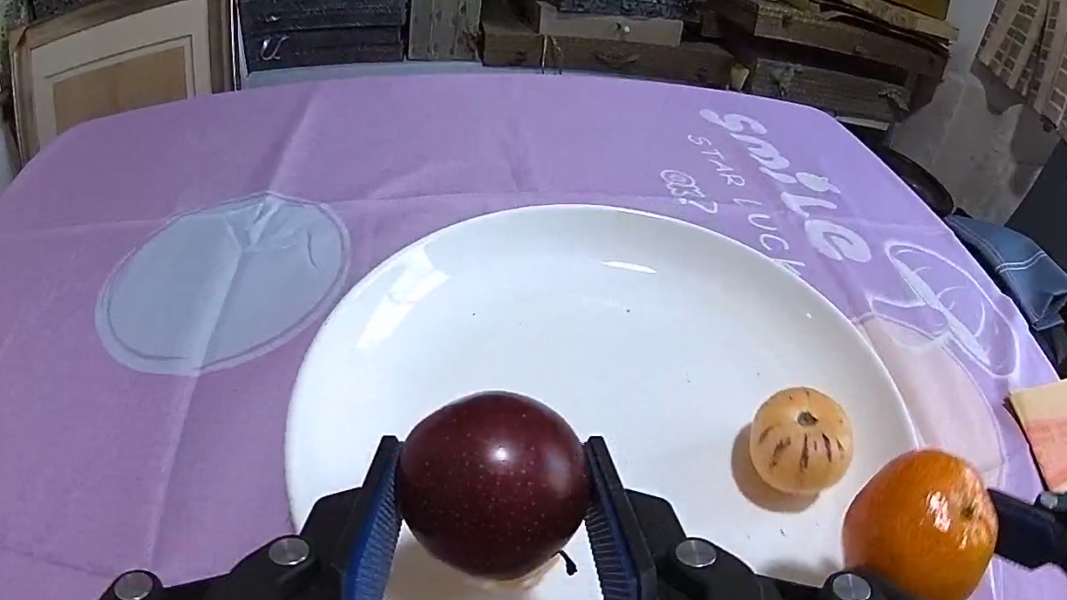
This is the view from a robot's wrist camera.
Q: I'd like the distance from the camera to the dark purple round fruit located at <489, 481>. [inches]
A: Around 3.7 inches.
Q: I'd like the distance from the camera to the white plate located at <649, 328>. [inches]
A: Around 10.3 inches.
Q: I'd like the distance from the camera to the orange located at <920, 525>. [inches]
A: Around 3.6 inches.
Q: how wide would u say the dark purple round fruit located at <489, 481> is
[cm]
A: Around 3.8 centimeters.
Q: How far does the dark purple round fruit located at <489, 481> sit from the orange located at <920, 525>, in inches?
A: Around 4.2 inches.
